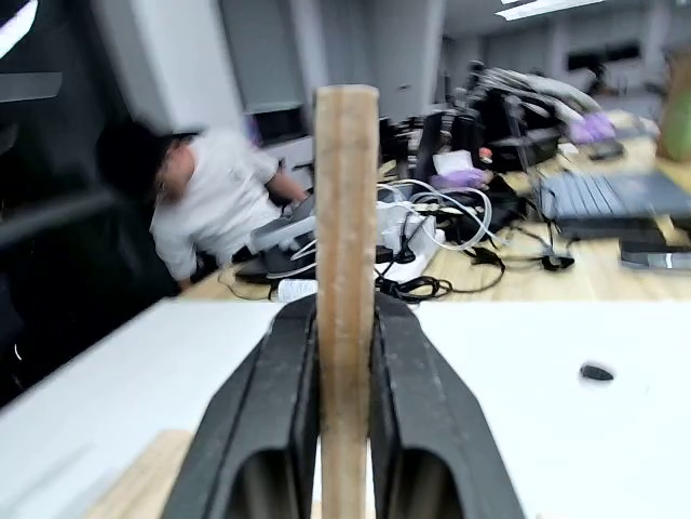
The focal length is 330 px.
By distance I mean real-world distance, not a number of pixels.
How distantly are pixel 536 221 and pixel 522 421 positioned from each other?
1.648 feet

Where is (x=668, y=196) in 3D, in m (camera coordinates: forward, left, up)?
(0.610, -0.610, 0.155)

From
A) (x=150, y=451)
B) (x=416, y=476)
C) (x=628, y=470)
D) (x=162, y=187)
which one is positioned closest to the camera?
(x=416, y=476)

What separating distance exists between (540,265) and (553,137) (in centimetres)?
87.9

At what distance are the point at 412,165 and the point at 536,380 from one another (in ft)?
2.392

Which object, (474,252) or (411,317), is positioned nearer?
(411,317)

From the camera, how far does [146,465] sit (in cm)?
30.8

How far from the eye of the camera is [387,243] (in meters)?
0.601

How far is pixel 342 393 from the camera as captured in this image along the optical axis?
0.079 metres

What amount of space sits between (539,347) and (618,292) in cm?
15.7

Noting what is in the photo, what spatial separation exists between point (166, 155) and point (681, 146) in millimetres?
1318

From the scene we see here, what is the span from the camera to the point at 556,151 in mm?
1157

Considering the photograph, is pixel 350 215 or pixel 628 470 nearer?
pixel 350 215

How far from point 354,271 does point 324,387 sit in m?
0.029

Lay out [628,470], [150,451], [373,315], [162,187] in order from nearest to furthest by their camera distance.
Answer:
[373,315], [628,470], [150,451], [162,187]

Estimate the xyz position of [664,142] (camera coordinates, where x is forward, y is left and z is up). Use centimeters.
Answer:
(87.2, -86.4, 36.9)

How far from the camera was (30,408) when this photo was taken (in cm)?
47.4

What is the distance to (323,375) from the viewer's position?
0.256 ft

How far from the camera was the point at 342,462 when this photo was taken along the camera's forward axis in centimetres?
8.7

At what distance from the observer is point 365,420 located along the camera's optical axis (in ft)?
0.267

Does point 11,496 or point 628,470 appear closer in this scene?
point 628,470

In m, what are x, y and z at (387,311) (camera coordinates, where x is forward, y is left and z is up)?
(0.083, -0.011, -0.008)

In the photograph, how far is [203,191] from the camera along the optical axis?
100.2 cm
